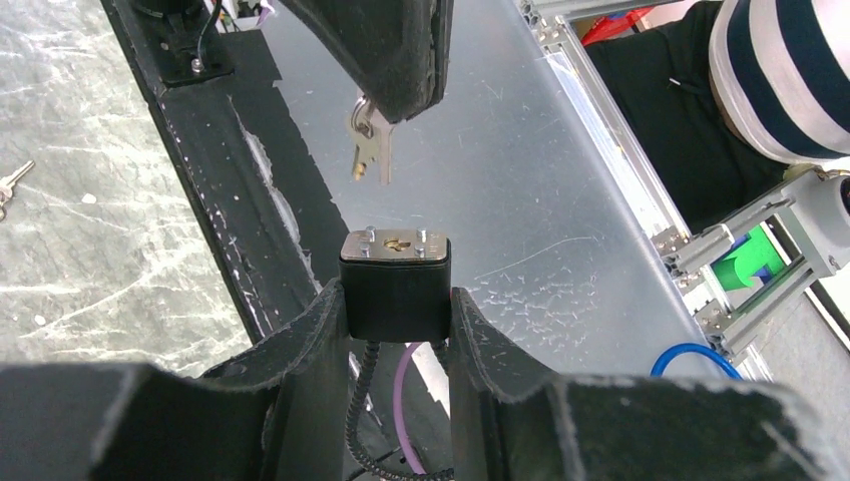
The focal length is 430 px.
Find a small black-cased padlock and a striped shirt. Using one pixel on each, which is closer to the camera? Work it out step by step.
Small black-cased padlock: at (394, 261), depth ≈ 12.1 cm
Striped shirt: at (780, 39), depth ≈ 68.8 cm
Compare the depths: 12.1 < 68.8
Closer to the camera: small black-cased padlock
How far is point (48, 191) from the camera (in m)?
0.366
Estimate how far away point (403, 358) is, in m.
0.425
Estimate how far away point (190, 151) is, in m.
0.416
